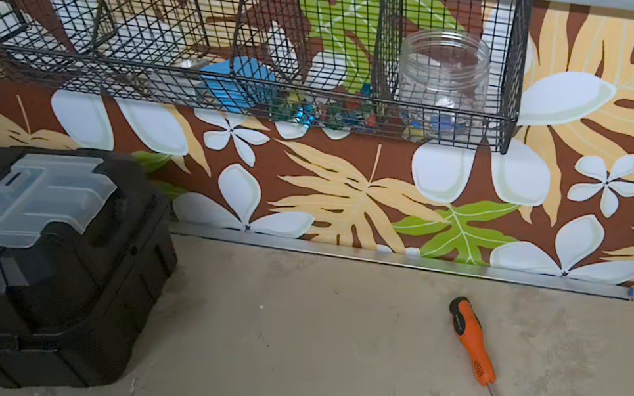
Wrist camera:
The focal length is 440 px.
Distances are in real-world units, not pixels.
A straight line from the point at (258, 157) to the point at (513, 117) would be 0.412 m long.
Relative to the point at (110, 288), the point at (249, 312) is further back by 0.093 m.
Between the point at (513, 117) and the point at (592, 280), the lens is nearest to the point at (513, 117).
